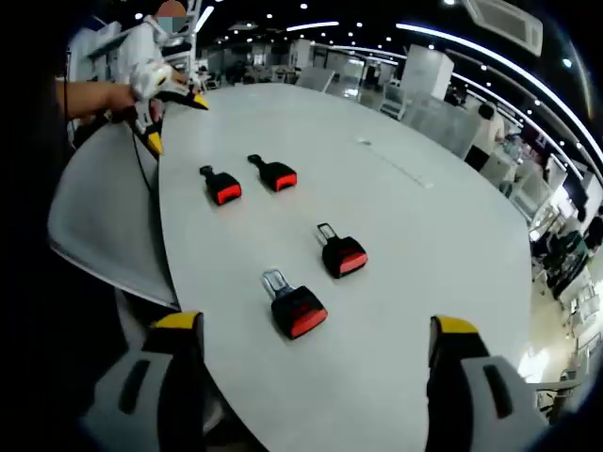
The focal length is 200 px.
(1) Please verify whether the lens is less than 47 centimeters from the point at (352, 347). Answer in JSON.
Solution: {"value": true}
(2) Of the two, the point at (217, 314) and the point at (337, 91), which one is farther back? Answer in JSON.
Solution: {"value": "point at (337, 91)"}
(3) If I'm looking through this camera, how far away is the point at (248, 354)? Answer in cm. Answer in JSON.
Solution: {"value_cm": 17.4}
